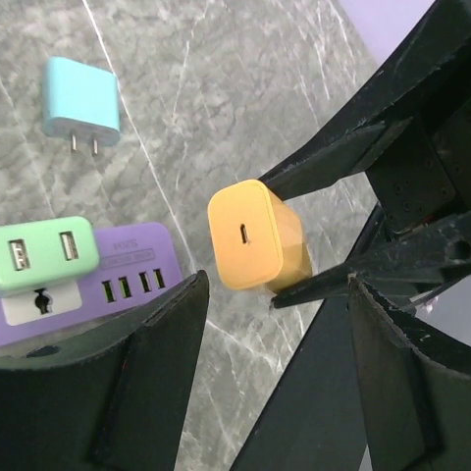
From the purple power strip, is the gripper toward the right or left edge of the image?
Answer:
right
Is the claw left of the green USB charger plug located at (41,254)? Answer yes or no.
Answer:
no
Which is it for the purple power strip to reach the green USB charger plug: farther from the camera, or closer to it?
Answer:
closer
